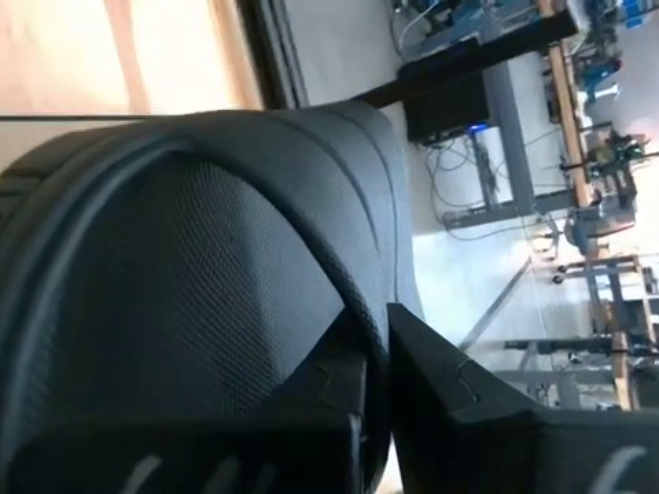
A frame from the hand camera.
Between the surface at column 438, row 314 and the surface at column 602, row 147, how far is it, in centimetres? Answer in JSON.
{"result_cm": 155.1}
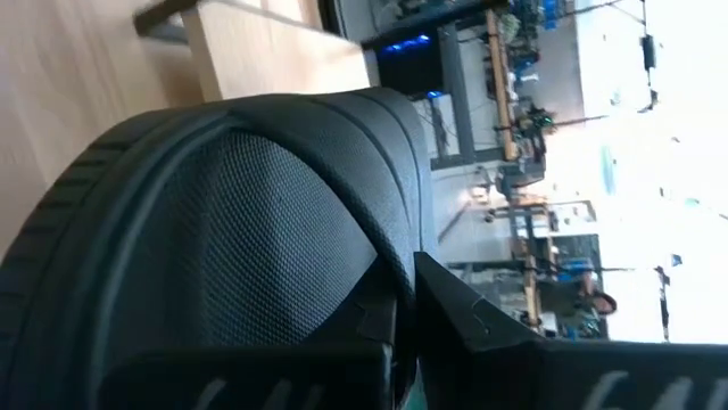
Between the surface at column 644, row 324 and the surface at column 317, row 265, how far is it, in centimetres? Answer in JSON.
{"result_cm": 480.1}
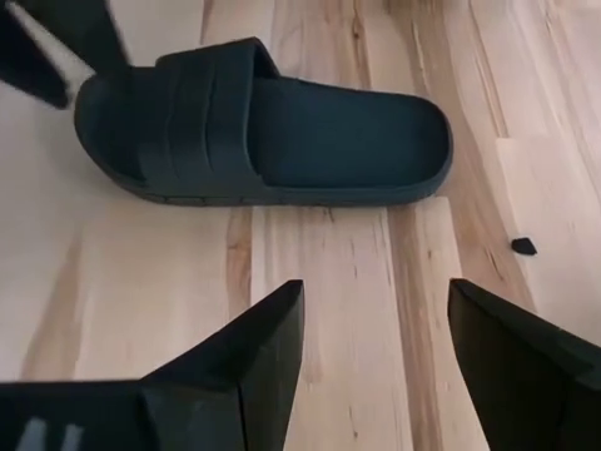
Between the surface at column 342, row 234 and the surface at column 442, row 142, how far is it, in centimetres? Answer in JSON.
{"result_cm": 8.6}
